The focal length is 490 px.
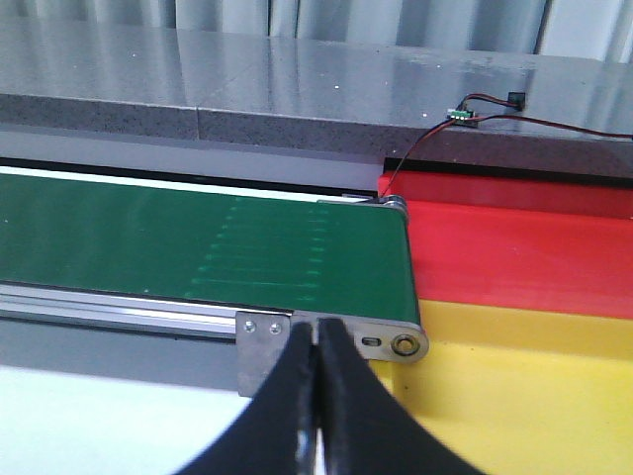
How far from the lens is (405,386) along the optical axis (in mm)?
333

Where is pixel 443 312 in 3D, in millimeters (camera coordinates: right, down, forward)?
(98, 65, 368)

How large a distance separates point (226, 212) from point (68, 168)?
338mm

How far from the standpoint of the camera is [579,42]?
108.1 centimetres

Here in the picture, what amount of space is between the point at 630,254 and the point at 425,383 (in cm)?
30.3

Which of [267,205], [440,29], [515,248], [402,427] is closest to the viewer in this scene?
[402,427]

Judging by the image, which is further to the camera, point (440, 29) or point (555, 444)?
point (440, 29)

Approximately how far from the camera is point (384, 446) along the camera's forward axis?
6.6cm

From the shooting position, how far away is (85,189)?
0.421m

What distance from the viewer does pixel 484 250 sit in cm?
49.3

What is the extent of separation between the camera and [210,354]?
354 mm

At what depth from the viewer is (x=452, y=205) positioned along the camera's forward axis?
580 mm

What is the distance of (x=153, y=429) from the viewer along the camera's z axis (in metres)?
0.297

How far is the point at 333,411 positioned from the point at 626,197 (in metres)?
0.600

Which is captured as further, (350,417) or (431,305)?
(431,305)

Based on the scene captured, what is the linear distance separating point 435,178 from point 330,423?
51.4 centimetres

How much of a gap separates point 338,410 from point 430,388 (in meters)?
0.278

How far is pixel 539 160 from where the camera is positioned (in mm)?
540

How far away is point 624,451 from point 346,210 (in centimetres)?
24.7

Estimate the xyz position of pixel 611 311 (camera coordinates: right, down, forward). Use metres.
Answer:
(0.251, 0.071, 0.414)

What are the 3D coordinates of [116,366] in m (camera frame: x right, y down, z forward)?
(-0.136, 0.097, 0.339)

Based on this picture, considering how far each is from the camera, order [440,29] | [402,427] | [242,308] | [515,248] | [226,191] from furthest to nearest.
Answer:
[440,29] → [226,191] → [515,248] → [242,308] → [402,427]

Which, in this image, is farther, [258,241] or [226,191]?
[226,191]
